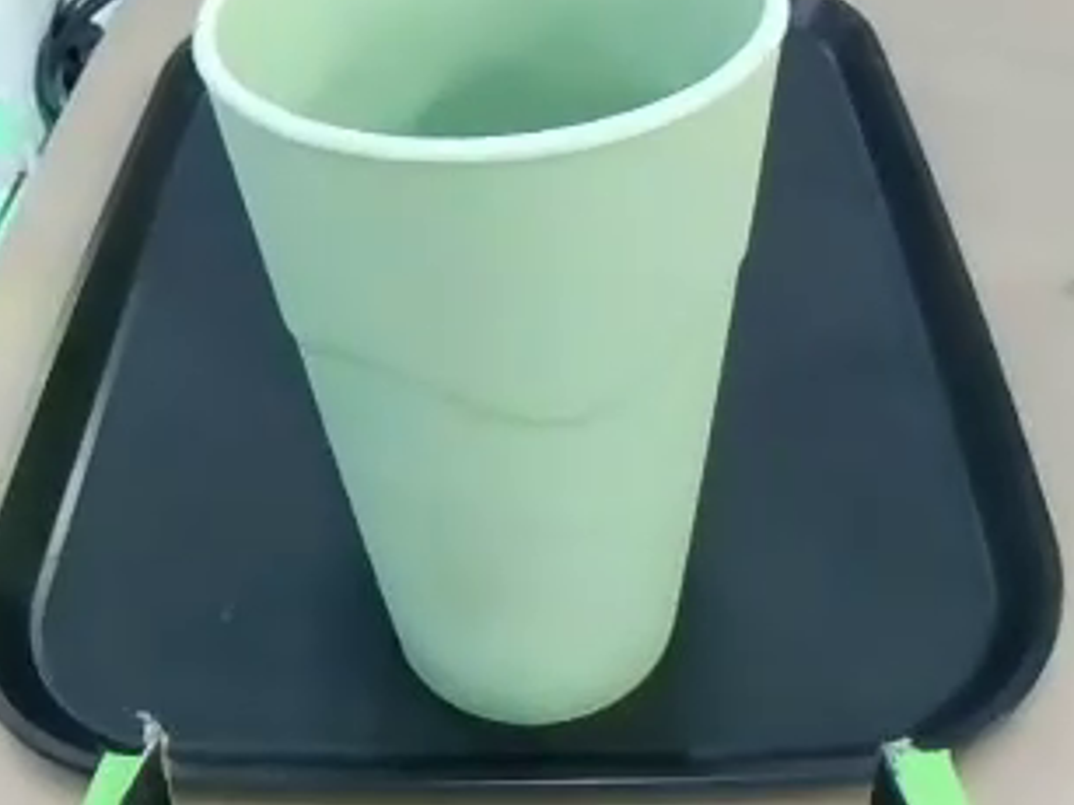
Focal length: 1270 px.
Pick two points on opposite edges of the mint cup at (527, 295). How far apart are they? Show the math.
Physical span ≈ 7.3 cm
Edges: (264, 250), (726, 330)
Span in pixels = sqrt((726 - 264)^2 + (330 - 250)^2) = 469 px
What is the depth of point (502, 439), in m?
0.195
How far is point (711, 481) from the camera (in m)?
0.318
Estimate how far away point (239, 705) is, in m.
0.284
